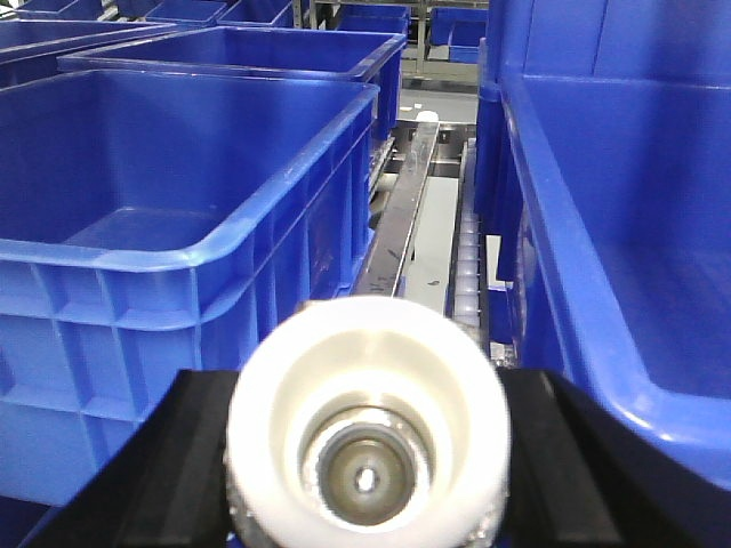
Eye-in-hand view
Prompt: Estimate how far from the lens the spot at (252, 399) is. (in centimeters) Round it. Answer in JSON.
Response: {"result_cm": 9}

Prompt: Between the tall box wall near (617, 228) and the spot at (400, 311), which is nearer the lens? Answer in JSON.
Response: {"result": "spot at (400, 311)"}

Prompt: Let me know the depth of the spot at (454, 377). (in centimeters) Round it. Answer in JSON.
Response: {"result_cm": 9}

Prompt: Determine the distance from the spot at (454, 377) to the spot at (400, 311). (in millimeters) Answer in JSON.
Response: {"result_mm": 15}

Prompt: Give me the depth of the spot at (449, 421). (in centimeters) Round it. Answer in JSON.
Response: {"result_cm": 9}

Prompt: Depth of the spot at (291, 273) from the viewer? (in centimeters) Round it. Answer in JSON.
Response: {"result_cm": 33}

